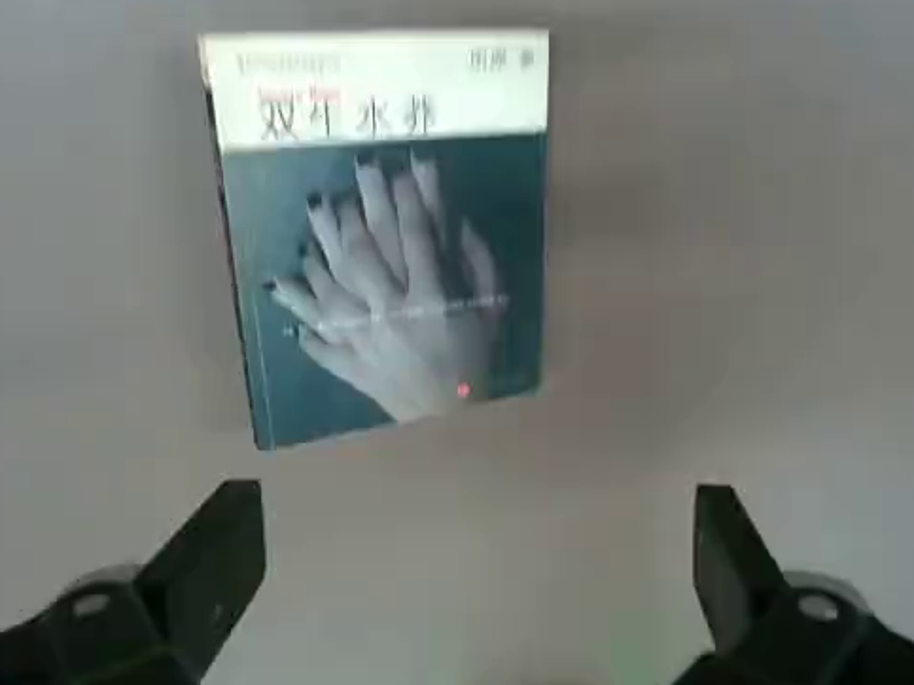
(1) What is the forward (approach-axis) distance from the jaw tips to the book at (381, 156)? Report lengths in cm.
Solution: 22.0 cm.
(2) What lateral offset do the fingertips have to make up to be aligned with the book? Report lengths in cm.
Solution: Left by 6.6 cm.
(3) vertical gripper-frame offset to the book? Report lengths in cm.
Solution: Up by 7.3 cm.
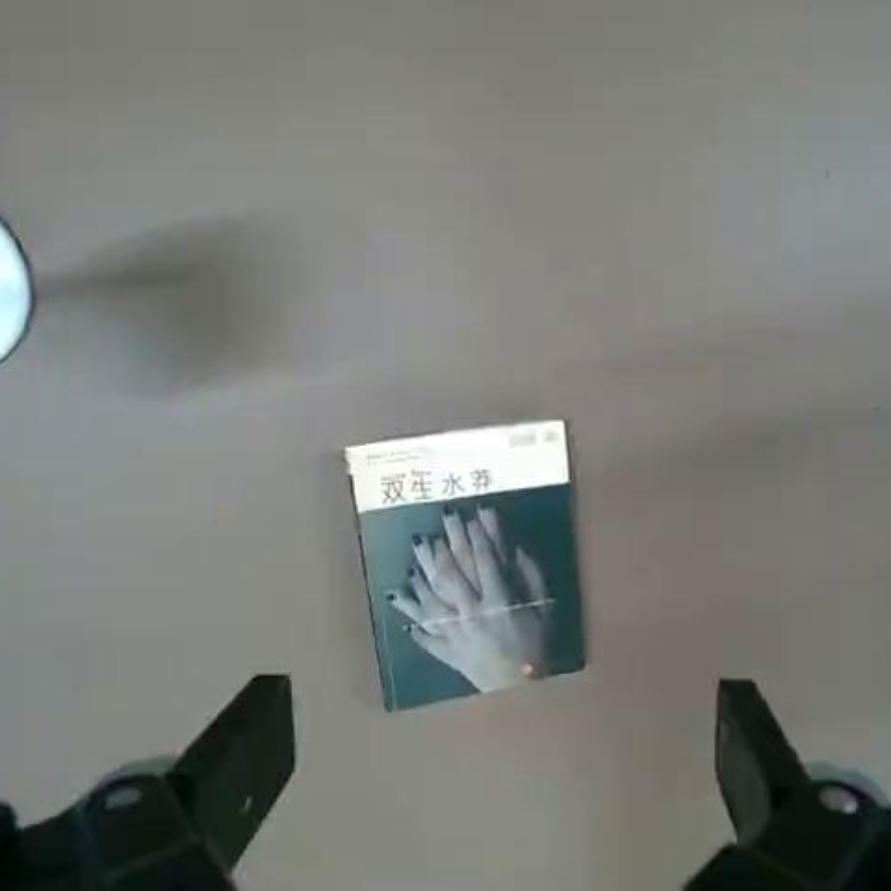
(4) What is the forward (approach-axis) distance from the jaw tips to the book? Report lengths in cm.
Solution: 39.6 cm.
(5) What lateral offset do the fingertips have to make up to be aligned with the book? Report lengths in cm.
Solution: Left by 6.1 cm.
